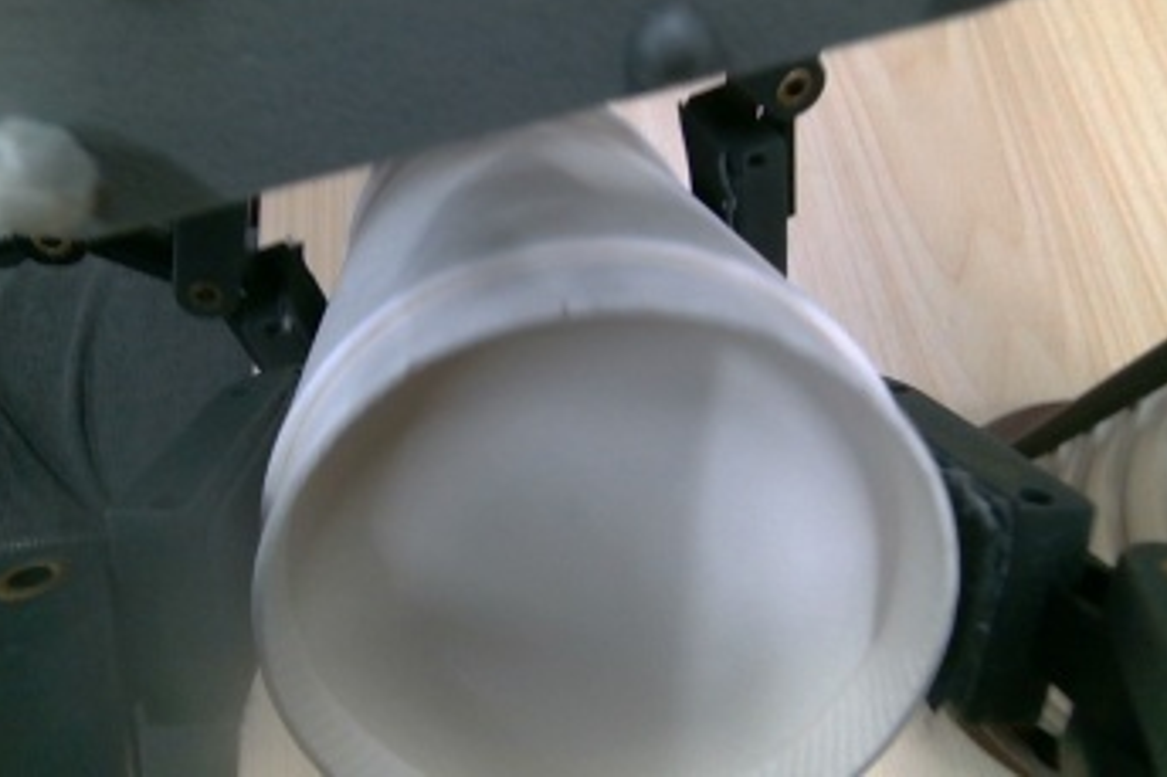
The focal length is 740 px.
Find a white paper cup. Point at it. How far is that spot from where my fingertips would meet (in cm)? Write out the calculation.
Where the fingertips would meet: pixel (549, 412), depth ~ 11.2 cm
White paper cup: pixel (608, 558), depth ~ 7.0 cm
Forward = object depth - fingertip depth = 7.0 - 11.2 = -4.2 cm
Right of the fingertips ~ 0.2 cm
Down from the fingertips ~ 1.1 cm
Distance = sqrt(forward**2 + right**2 + down**2) = sqrt((-4.2)**2 + 0.2**2 + 1.1**2) = 4.3 cm
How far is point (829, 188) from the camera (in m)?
0.251
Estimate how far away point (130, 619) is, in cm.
6.5
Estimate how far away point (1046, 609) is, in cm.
6.9
